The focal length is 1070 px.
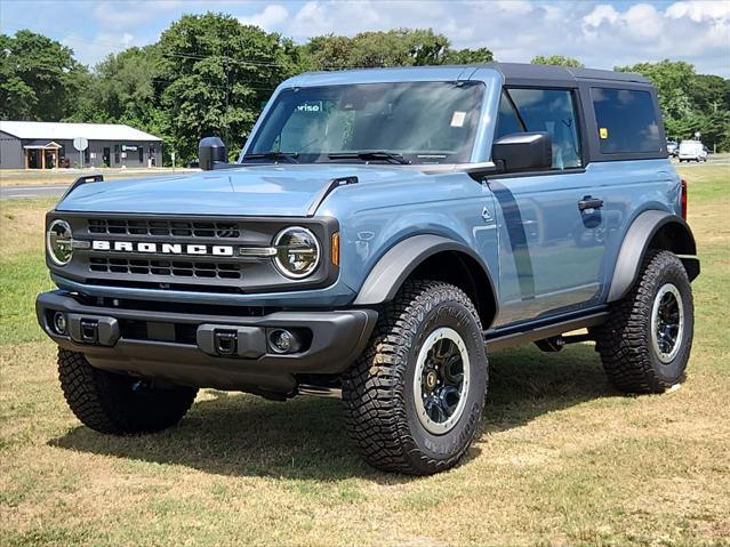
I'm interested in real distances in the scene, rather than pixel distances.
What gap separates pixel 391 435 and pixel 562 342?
2.48 meters

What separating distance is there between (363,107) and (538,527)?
2870 millimetres

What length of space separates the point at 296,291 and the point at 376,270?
1.30 feet

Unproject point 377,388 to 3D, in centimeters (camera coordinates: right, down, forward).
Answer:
(6, 52, 487)

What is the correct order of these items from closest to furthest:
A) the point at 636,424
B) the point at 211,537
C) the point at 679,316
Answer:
the point at 211,537, the point at 636,424, the point at 679,316

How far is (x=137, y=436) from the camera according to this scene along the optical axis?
6020mm

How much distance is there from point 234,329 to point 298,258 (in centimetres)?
42

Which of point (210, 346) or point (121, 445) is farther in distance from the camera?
point (121, 445)

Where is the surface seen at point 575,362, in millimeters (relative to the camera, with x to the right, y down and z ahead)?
(1655, 701, 8452)

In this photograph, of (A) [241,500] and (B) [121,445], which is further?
(B) [121,445]

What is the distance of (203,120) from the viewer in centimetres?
7663

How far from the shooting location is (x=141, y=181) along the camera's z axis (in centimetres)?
550

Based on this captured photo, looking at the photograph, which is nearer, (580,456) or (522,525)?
(522,525)

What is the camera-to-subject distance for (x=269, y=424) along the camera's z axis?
20.7 ft

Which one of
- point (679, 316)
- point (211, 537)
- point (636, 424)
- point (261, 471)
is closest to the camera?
point (211, 537)

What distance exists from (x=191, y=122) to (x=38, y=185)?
40.8 meters

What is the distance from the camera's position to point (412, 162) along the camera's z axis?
19.1 ft

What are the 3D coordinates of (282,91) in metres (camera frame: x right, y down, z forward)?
(-0.53, -1.17, 6.92)

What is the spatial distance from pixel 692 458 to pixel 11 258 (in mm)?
11458

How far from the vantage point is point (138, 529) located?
14.3 ft

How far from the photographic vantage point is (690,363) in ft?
26.6

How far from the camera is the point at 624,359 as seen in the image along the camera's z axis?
6.92m

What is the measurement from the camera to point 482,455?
5554mm
